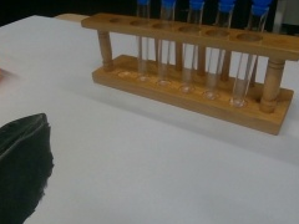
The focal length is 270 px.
Estimate the camera's range to the point at (262, 131). Answer in centimetres. Round it. Number only.
Answer: 26
i need the depth for the point at (208, 8)
Answer in centimetres. Round it. Number only.
Answer: 209
Pick the farther one: the point at (232, 214) or the point at (162, 135).
Answer: point at (162, 135)
Tell me the distance from the viewpoint to the point at (198, 181). Answer in centimetres. Round it. Number only.
Answer: 22
What's the distance to the point at (263, 198) from the camera position? Answer in centimetres. Round it. Number only.
Answer: 20
